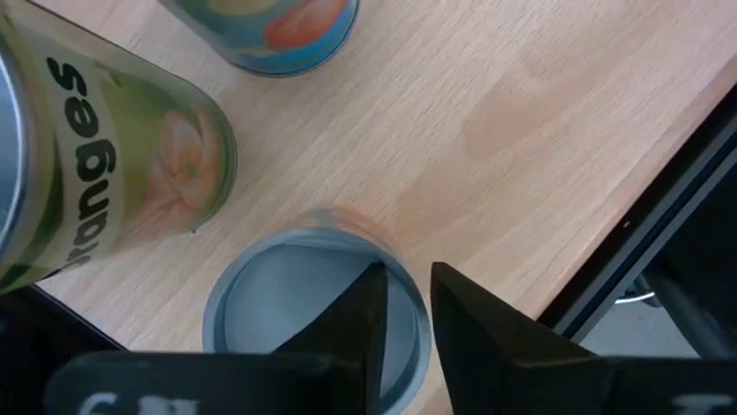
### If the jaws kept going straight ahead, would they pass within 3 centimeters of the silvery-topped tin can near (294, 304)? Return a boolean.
false

